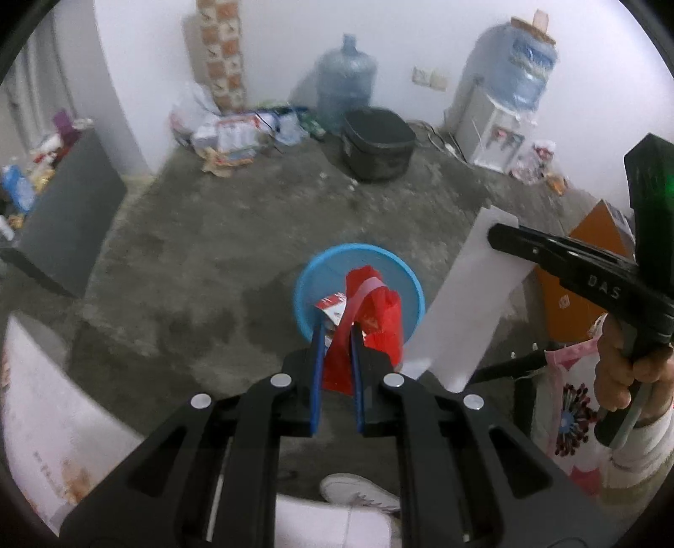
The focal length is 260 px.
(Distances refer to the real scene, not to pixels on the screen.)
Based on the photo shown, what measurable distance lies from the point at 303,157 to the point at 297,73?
0.518 m

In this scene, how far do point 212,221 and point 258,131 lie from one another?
1.414ft

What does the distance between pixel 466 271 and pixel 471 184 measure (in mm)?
1041

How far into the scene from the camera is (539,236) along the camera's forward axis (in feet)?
0.419

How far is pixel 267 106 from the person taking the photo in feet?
3.728

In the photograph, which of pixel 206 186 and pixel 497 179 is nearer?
pixel 206 186

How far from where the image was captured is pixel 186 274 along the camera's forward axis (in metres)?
0.718

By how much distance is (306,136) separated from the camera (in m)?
1.055

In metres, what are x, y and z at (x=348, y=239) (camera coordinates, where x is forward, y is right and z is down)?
(0.811, 0.030, -0.093)

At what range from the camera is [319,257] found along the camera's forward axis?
0.527 m

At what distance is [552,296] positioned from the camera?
2.366ft

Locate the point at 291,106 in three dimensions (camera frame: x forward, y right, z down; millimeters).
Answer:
(1130, -243, -835)

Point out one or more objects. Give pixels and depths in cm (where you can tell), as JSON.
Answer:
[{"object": "blue basket", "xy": [403, 287]}, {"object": "red plastic bag", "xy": [370, 321], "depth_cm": 11.9}]

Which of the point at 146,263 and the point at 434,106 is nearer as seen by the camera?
the point at 146,263

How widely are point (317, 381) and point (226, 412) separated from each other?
33 millimetres

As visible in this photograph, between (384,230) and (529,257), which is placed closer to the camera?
(529,257)

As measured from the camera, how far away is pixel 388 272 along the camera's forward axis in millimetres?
568

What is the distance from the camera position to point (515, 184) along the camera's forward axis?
1.064 metres
